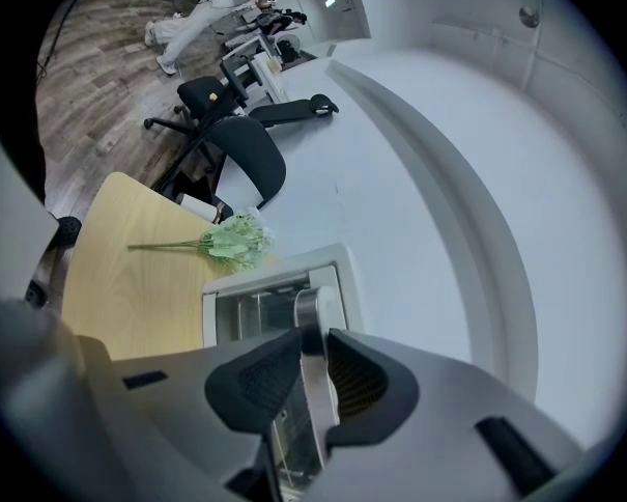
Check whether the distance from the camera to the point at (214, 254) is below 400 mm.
Yep.
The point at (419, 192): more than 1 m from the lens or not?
Nope.
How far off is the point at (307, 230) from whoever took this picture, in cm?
69.6 cm.
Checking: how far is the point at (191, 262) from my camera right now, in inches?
9.8 in.
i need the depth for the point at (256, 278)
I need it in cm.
20.7 cm.
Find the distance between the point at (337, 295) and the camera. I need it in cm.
15.3 cm.
